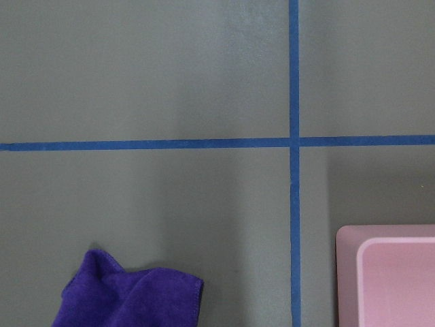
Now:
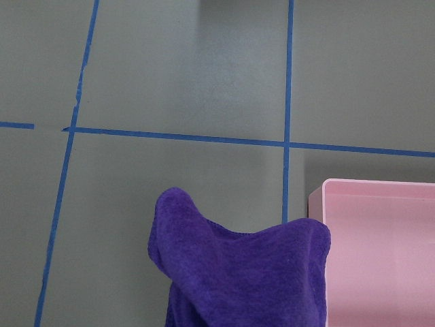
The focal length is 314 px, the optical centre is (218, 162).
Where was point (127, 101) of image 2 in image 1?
[31, 94]
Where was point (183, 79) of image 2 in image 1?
[112, 44]
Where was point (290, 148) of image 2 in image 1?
[301, 148]
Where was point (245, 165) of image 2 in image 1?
[224, 184]
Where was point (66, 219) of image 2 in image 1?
out of view
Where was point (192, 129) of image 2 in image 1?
[133, 130]
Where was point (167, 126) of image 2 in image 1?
[95, 129]
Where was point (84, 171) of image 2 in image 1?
out of view
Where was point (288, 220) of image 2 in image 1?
[302, 274]
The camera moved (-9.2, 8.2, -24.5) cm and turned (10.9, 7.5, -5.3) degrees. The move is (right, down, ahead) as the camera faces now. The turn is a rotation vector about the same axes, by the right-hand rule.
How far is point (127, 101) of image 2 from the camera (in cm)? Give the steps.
Same point in image 1: (31, 94)
Lens distortion: small
With the camera's turn undone = (31, 94) rotated by (-10.9, -7.5, 5.3) degrees = (-18, 132)
Shift in x = -18 - 127 = -145 px
Pixels from centre = -18 - 218 = -236 px
Depth = (focal length * move right - pixels from centre * move ahead) / shift = (314 * (-9.2) - (-236) * (-24.5)) / (-145) = (-2888.8 - 5782) / (-145) = -8670.8 / (-145) = 59.8 cm
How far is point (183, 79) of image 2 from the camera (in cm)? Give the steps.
Same point in image 1: (112, 44)
Lens distortion: small
With the camera's turn undone = (112, 44) rotated by (-10.9, -7.5, 5.3) degrees = (80, 93)
Shift in x = 80 - 183 = -103 px
Pixels from centre = 80 - 218 = -138 px
Depth = (focal length * move right - pixels from centre * move ahead) / shift = (314 * (-9.2) - (-138) * (-24.5)) / (-103) = (-2888.8 - 3381) / (-103) = -6269.8 / (-103) = 60.9 cm
